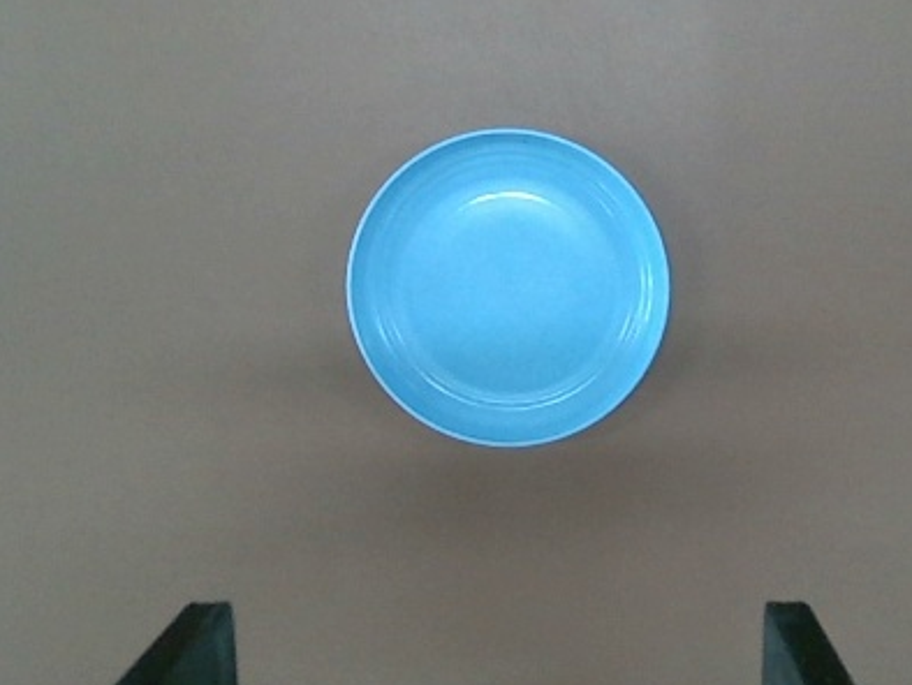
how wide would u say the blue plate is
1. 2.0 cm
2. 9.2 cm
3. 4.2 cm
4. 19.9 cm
4
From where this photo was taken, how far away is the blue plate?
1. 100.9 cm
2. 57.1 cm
2
